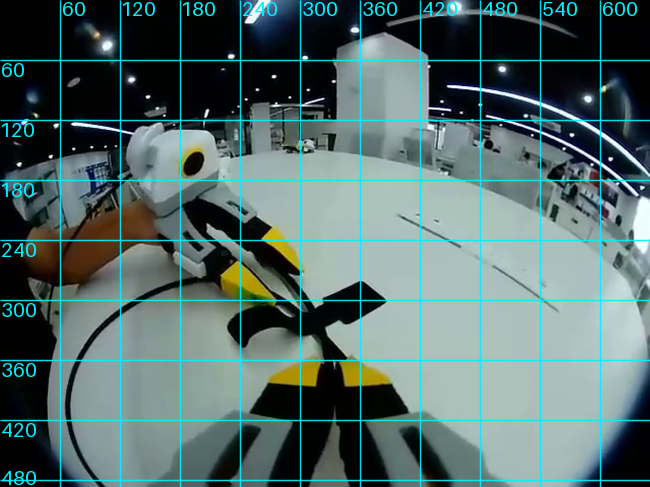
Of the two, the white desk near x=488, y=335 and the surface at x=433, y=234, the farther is the surface at x=433, y=234.
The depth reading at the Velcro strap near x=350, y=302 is 17.3 cm.
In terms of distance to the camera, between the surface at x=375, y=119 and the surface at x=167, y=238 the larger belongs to the surface at x=375, y=119.
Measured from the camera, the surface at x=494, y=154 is 62.3 cm away.
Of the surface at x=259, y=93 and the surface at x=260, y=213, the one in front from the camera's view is the surface at x=260, y=213.
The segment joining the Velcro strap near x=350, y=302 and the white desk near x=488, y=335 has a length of 12.4 cm.
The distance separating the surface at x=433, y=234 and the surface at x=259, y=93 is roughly 648.9 cm.
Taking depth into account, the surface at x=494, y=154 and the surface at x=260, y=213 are 94.4 cm apart.
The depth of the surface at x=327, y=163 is 80.6 cm.
